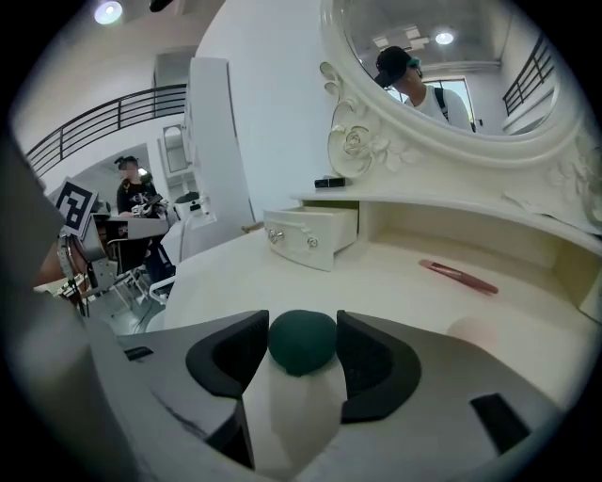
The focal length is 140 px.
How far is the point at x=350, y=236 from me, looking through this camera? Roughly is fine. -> 23 cm.
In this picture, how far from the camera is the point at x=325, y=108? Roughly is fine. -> 31 cm.
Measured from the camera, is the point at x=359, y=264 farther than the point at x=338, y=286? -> Yes.
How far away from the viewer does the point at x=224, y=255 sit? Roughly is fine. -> 28 cm.
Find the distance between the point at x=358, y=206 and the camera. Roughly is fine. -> 22 cm.
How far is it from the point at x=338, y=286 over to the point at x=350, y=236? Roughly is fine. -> 10 cm.
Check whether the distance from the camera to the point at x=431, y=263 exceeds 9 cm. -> Yes.
